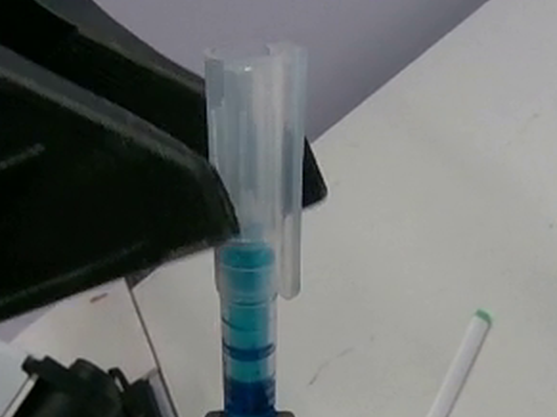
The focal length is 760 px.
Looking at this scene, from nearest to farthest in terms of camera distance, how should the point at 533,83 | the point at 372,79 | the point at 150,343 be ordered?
1. the point at 533,83
2. the point at 150,343
3. the point at 372,79

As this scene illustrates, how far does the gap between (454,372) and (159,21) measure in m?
0.422

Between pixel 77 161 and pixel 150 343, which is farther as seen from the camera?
pixel 150 343

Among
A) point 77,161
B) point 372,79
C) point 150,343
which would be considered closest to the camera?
point 77,161

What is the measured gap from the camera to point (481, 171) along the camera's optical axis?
2.055 feet

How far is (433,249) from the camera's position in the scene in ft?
1.951

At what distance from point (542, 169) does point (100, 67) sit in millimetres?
502

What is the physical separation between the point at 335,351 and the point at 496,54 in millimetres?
325

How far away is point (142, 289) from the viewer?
2.546 feet

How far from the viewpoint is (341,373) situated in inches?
22.04

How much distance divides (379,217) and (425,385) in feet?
0.602

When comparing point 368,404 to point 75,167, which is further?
point 368,404

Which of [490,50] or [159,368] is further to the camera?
[490,50]

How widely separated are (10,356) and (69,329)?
0.293 m

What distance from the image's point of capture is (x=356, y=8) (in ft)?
2.573

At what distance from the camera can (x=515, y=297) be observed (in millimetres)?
524

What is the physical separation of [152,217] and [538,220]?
0.489 metres

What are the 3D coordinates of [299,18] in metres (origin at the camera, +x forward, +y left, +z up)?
(0.767, -0.020, 0.182)

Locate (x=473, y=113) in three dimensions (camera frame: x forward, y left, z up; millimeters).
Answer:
(678, -170, 81)

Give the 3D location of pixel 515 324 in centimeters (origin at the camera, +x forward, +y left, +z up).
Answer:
(50.9, -16.1, -7.9)

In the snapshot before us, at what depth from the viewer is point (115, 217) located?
0.121m

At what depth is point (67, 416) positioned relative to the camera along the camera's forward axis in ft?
1.629

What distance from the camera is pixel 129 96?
146 millimetres
